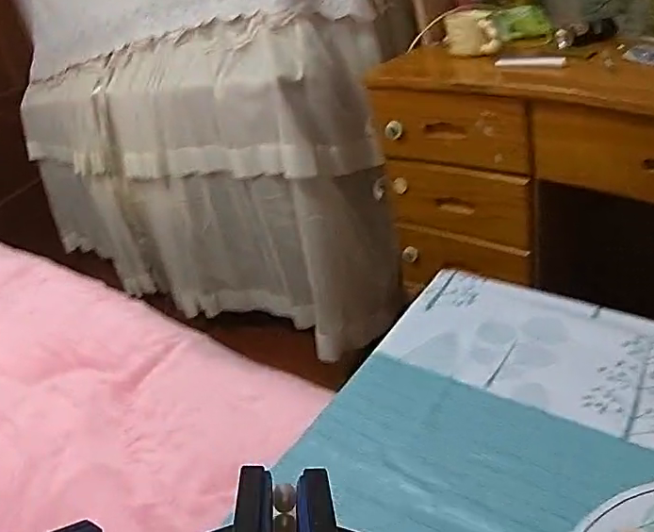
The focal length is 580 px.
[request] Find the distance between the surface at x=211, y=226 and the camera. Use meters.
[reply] 1.587 m.
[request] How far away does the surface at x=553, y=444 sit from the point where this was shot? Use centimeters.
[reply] 43.1 cm.
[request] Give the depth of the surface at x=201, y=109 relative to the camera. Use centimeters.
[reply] 135.0 cm.
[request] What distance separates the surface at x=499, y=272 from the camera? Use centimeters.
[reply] 119.1 cm.
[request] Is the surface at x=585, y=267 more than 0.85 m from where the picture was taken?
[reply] Yep.
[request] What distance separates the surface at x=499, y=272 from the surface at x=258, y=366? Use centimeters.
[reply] 62.6 cm.
